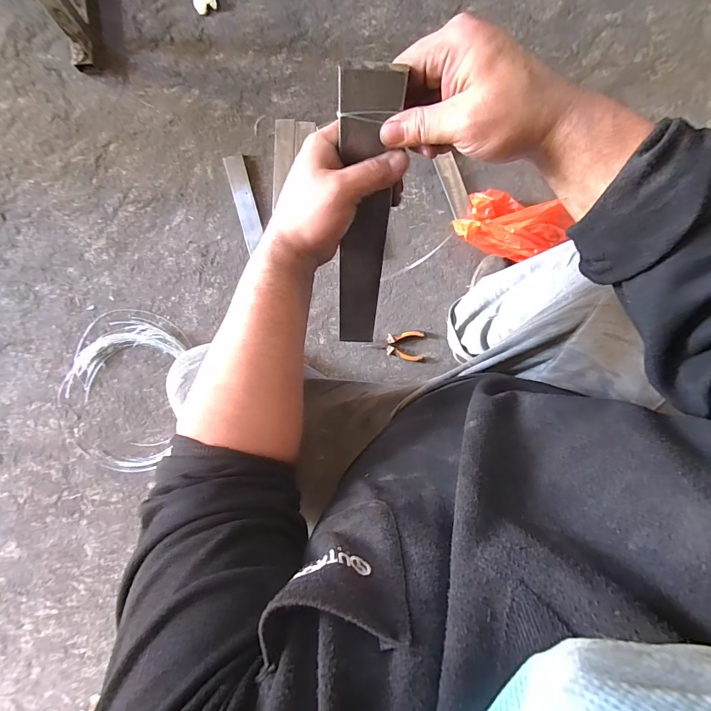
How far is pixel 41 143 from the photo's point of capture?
89.9 cm

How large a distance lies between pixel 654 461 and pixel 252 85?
42.34 inches

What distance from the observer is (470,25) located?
9.64 inches

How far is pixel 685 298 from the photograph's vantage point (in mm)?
269

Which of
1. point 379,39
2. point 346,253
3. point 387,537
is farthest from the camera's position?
point 379,39

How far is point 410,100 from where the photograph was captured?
0.989 feet

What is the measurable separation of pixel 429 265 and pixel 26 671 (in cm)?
144.9

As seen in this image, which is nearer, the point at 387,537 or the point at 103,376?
the point at 387,537

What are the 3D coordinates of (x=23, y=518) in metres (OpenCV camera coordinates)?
(-0.806, 0.396, 0.898)

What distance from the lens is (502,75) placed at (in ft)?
0.810

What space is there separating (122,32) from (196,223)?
483 mm

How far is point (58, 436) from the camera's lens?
886 millimetres

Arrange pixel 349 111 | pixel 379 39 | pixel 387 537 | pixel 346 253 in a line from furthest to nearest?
pixel 379 39 > pixel 346 253 > pixel 349 111 > pixel 387 537

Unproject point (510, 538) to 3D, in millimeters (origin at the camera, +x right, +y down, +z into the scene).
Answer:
(87, 103, 208)

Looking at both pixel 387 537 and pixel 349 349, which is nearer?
pixel 387 537

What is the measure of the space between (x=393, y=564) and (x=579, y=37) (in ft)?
4.081

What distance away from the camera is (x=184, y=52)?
90.0cm

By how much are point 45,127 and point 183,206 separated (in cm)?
38.3

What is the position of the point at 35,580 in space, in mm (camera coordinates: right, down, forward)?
(-787, 555, 910)

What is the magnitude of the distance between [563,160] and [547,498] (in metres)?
0.244

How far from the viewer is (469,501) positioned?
23.3cm

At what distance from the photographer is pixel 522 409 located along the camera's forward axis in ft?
1.075
